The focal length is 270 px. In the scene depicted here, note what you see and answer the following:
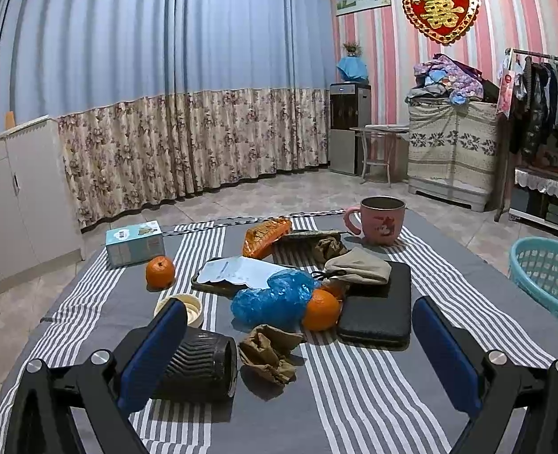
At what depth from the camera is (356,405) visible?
0.189 meters

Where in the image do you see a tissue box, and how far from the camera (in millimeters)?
(134, 243), 426 millimeters

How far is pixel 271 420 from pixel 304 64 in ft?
10.317

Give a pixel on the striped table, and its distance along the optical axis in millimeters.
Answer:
[343, 421], 176 millimeters

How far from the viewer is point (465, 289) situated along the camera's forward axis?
1.008ft

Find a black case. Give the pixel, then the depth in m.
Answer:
(380,303), 0.291 m

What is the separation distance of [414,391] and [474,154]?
2105 mm

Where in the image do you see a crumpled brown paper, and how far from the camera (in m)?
(269,352), 0.221 m

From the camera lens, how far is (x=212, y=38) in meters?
2.024

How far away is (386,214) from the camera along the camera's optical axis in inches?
16.33

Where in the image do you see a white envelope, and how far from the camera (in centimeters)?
(238,272), 35.7 centimeters

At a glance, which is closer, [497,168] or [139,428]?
[139,428]

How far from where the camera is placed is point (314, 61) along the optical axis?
2698 mm

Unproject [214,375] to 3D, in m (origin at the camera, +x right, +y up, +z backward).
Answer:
(-0.051, -0.112, -0.183)

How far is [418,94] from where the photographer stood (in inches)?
71.51

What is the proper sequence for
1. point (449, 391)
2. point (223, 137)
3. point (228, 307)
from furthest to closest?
1. point (223, 137)
2. point (228, 307)
3. point (449, 391)

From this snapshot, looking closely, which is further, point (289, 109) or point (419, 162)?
point (289, 109)

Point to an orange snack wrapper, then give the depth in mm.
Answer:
(265, 234), 458 mm

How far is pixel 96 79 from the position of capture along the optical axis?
1.572m

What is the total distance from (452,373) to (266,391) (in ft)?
0.619

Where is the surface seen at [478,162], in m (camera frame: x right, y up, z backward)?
(1.502, 0.491, -1.634)

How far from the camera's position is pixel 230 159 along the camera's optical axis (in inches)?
102.14

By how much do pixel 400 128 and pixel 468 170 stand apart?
0.734 m
